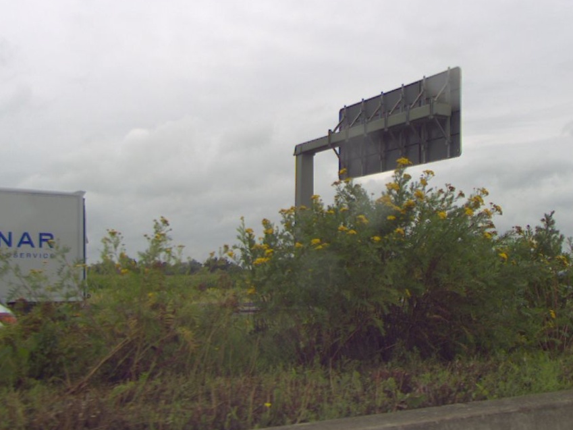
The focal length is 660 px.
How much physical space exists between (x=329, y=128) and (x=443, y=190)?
23051mm

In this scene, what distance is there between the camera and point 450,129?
76.0ft

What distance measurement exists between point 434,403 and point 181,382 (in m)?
1.35

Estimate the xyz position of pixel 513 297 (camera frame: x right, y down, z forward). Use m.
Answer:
(1.75, 0.61, 5.20)

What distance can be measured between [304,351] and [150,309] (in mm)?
1124

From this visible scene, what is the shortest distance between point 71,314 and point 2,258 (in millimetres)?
474

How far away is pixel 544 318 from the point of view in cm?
528

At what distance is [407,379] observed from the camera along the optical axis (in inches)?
134

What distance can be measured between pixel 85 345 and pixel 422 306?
2509mm

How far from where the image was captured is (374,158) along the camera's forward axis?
87.1ft

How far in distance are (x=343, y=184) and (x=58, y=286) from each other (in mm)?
2384

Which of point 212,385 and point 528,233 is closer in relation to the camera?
point 212,385

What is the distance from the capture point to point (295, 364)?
403cm

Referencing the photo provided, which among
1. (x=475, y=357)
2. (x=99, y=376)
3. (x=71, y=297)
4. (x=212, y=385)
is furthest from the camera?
(x=475, y=357)

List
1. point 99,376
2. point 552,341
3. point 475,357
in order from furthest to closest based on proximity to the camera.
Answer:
1. point 552,341
2. point 475,357
3. point 99,376

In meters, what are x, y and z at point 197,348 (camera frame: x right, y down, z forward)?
(-0.52, 0.75, 3.82)

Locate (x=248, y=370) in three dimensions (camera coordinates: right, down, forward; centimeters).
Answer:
(-21, 83, 363)

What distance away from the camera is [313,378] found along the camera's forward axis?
3.74m

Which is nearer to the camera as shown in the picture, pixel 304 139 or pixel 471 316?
pixel 471 316

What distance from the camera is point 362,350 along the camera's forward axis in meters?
4.52

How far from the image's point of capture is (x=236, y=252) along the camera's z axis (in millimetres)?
4490

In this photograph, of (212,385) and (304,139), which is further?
(304,139)

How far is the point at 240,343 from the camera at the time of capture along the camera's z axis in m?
4.13
